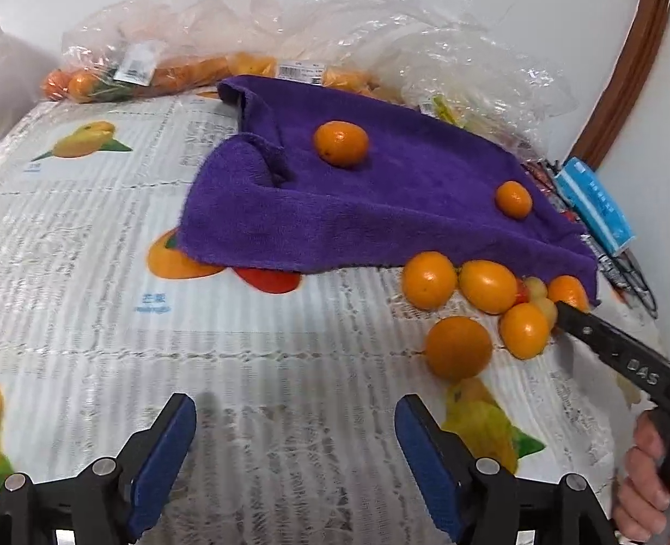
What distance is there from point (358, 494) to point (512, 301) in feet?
0.493

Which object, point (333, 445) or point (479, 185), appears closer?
point (333, 445)

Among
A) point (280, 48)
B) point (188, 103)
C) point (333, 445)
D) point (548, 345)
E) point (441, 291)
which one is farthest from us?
point (280, 48)

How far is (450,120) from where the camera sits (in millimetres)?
381

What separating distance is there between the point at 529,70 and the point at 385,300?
27.9 cm

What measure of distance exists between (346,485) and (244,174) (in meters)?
0.146

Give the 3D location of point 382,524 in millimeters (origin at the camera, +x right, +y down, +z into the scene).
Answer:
(22, 95, 101)

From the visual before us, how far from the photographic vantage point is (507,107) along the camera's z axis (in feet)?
1.124

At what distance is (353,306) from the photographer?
173mm

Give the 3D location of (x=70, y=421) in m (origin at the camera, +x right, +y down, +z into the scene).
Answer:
(-0.100, 0.055, 0.089)

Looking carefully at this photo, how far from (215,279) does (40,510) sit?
128mm

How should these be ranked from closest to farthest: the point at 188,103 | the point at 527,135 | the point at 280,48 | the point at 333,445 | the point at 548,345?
the point at 333,445 → the point at 548,345 → the point at 188,103 → the point at 280,48 → the point at 527,135

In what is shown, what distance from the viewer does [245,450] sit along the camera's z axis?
108mm

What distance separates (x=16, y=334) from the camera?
3.90 inches

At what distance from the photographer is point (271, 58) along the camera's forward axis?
1.083 feet

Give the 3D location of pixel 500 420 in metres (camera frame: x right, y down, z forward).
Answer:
(0.092, 0.076, 0.152)

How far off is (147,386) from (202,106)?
0.271 metres

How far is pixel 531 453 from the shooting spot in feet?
0.466

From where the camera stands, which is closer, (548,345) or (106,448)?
(106,448)

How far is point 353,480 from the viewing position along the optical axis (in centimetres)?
11.2

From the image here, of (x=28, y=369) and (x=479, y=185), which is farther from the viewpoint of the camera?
(x=479, y=185)

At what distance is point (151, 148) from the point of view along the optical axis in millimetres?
215

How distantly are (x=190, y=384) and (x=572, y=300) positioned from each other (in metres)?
0.255
